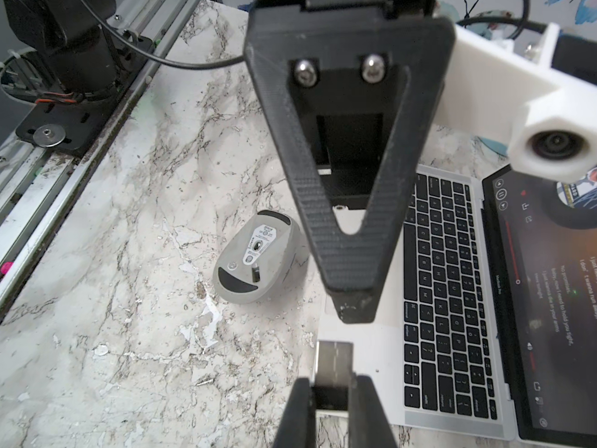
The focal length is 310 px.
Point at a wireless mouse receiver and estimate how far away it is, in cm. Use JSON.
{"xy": [253, 263], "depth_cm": 29.6}
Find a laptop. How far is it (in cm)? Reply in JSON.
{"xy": [568, 324], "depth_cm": 29.9}
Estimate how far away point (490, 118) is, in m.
0.121
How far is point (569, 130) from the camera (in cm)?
10.6
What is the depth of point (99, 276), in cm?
30.4
